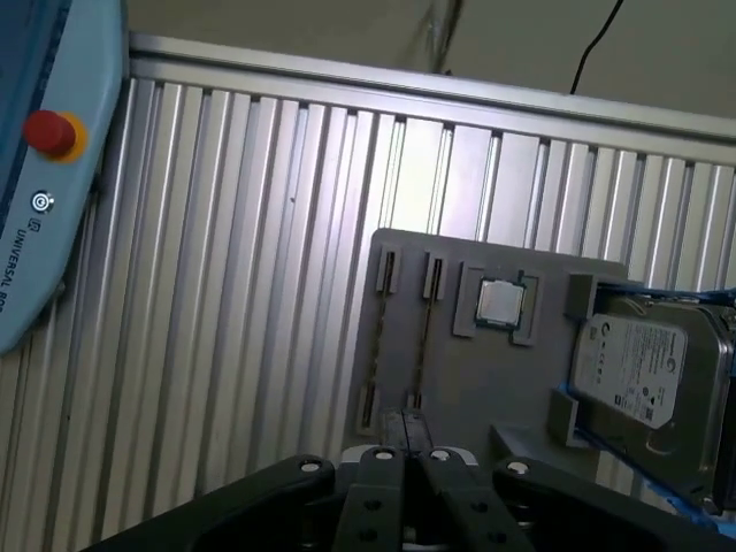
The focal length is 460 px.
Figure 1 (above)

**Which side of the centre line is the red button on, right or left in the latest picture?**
left

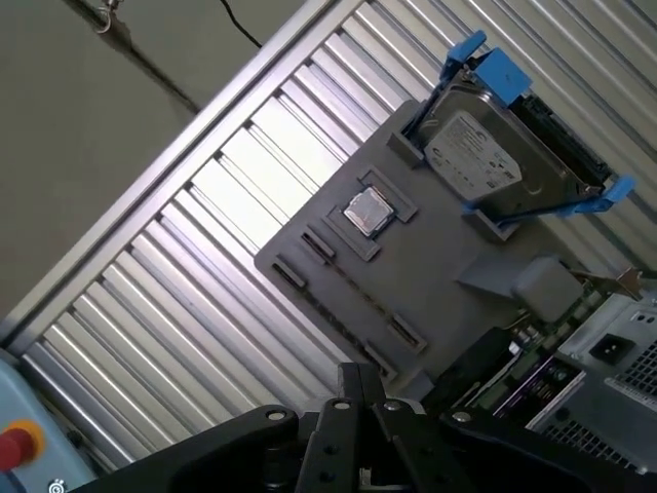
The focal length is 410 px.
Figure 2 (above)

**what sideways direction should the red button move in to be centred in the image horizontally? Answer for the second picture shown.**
right

